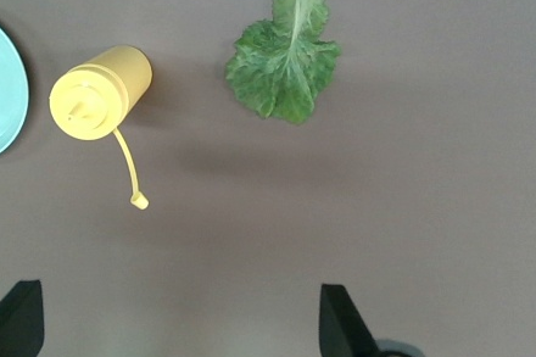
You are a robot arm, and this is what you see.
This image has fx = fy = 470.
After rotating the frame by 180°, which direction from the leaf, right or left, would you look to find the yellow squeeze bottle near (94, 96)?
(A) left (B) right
B
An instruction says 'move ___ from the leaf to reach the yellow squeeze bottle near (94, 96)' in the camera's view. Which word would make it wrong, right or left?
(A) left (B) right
B
